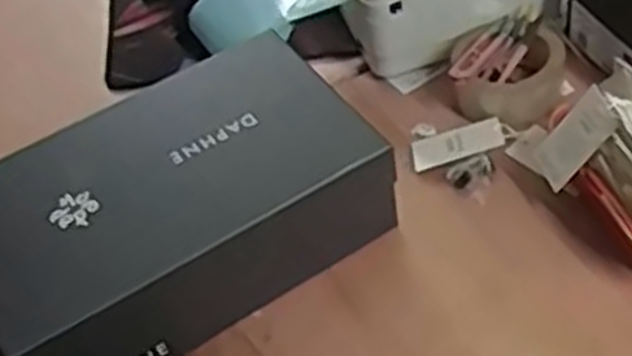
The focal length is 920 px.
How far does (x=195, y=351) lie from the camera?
693 mm

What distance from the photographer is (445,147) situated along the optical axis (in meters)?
0.79

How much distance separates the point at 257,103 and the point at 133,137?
97 mm

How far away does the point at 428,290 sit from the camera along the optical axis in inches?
28.44

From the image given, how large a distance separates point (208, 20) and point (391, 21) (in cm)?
19.5

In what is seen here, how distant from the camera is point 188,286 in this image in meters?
0.66

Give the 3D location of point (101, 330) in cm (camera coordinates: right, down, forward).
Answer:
(-14.2, 10.3, 63.5)

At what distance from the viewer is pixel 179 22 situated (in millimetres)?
968

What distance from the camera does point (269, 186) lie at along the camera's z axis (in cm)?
67.7

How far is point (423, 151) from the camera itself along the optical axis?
80.0 cm

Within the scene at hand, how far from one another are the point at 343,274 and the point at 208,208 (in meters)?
0.13

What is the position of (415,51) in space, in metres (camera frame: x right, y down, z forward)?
(0.093, -0.116, 0.851)

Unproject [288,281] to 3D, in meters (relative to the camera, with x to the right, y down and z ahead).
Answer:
(-0.020, 0.080, 0.718)

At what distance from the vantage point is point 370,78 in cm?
88.6

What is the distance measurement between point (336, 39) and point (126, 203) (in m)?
0.30

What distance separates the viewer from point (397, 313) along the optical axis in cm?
71.2
